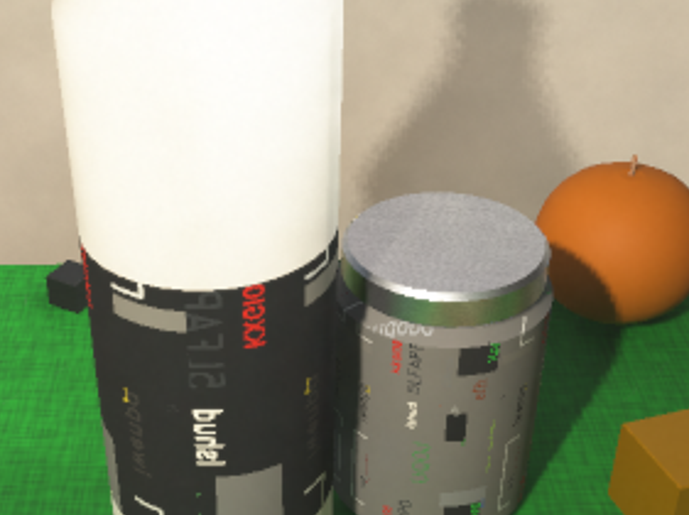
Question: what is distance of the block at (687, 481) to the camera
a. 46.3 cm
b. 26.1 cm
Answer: a. 46.3 cm

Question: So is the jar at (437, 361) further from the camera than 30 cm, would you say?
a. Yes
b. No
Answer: a. Yes

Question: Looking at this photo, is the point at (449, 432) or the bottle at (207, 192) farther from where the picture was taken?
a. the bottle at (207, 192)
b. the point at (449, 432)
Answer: b. the point at (449, 432)

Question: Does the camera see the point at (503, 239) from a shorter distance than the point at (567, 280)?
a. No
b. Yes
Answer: b. Yes

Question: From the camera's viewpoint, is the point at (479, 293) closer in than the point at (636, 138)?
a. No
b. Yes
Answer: b. Yes

